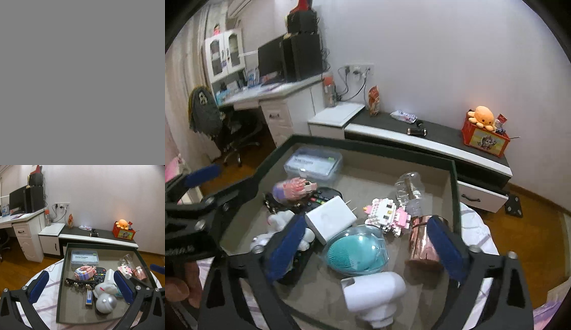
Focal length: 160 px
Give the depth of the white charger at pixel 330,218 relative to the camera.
17 centimetres
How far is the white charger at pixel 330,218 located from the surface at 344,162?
12 centimetres
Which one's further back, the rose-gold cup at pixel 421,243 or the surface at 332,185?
the surface at 332,185
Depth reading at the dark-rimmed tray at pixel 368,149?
24 centimetres
